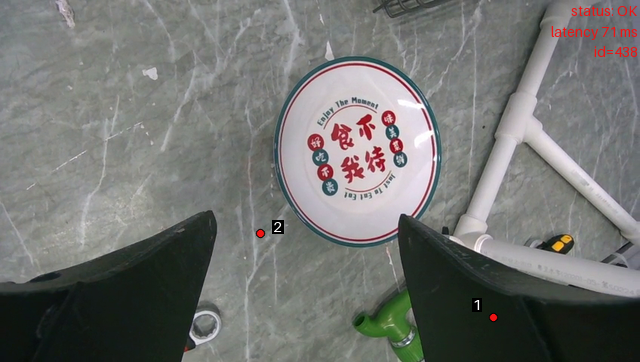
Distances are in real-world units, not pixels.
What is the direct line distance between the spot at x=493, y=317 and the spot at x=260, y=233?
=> 27.6 cm.
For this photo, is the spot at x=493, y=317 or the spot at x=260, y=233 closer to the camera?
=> The spot at x=493, y=317.
